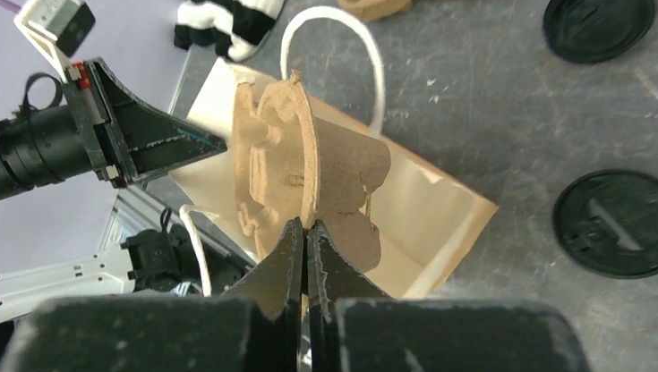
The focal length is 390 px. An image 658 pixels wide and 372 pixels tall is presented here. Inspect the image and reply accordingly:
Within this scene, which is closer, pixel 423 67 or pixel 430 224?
pixel 430 224

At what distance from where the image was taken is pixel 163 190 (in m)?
0.767

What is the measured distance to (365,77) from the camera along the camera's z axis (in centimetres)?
56.4

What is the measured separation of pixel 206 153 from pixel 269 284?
263mm

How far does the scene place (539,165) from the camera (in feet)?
1.445

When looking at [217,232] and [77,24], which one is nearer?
[77,24]

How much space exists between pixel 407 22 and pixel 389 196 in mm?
314

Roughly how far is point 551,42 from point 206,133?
0.382 meters

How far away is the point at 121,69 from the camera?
749 mm

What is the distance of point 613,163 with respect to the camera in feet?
1.338

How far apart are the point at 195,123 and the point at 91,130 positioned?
99mm

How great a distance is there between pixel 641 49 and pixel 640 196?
19.1 centimetres

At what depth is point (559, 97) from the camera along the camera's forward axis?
0.439 meters

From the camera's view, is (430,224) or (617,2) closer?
(430,224)

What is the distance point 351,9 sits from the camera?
1.662 ft

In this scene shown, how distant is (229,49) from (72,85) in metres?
0.440

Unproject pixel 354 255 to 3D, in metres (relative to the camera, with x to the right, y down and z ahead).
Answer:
(0.012, 0.032, 0.179)

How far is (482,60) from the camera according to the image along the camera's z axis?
19.07 inches

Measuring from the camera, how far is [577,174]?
0.422 m

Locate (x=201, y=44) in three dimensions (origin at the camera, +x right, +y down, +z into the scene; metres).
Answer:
(-0.245, -0.273, 0.729)

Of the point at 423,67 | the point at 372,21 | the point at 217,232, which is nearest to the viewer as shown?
the point at 423,67

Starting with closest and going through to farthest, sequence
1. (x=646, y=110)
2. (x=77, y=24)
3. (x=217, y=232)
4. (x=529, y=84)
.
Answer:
(x=77, y=24), (x=646, y=110), (x=529, y=84), (x=217, y=232)

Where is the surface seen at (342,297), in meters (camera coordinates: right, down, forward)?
(0.003, 0.022, 0.077)
